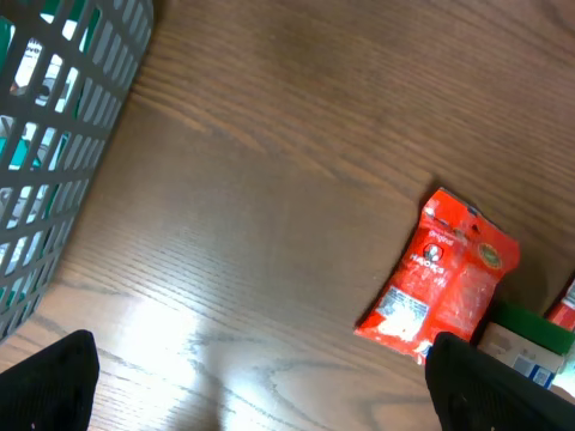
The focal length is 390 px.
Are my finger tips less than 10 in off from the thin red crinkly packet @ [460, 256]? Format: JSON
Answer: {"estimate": false}
